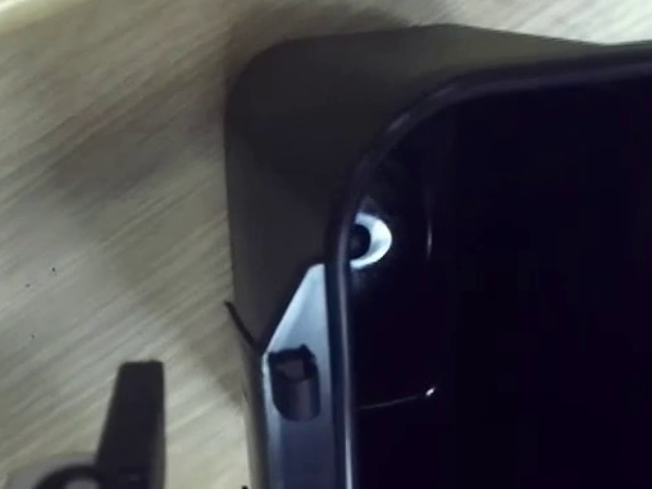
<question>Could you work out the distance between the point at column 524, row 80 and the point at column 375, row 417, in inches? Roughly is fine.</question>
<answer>9 in.</answer>
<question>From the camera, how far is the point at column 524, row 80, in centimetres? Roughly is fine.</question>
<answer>20 cm.</answer>
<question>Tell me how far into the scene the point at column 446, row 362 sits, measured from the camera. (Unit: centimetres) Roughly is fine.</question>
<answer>41 cm.</answer>
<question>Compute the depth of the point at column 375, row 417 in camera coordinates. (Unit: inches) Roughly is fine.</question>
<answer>16 in.</answer>
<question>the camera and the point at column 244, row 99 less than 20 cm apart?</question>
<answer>No.</answer>
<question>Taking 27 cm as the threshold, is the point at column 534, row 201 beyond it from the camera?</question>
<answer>Yes.</answer>
